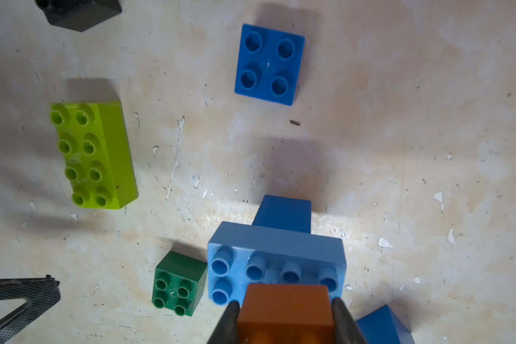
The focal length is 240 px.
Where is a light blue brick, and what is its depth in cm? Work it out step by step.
Location: (253, 254)
Opposite edges: (208, 263), (346, 263)
Span in pixels = 346 - 208 = 138 px
True span ~ 6.2 cm
Depth = focal length * true span / span in pixels = 240 * 6.2 / 138 = 10.8 cm
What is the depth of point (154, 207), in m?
0.179
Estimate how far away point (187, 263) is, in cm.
18.2
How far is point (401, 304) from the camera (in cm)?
17.7
